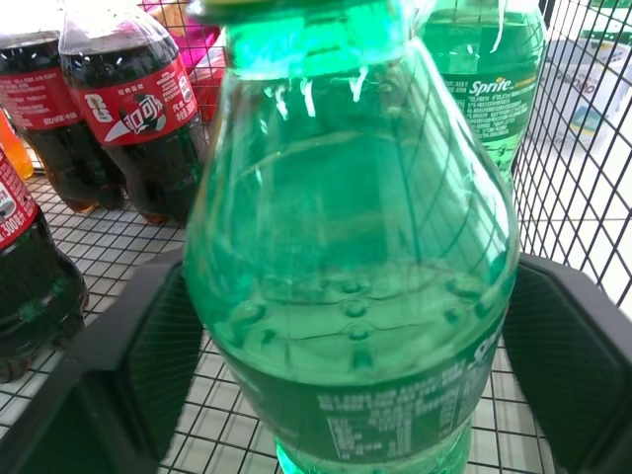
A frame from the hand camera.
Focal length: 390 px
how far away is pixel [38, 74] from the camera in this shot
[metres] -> Roughly 0.226 m.
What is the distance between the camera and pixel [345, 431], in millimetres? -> Roughly 66 mm.
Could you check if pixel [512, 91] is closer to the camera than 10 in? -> Yes.
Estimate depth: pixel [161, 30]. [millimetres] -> Roughly 213 mm.
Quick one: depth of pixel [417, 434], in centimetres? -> Roughly 6.8 cm.
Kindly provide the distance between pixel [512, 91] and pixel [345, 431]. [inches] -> Roughly 5.9 in.
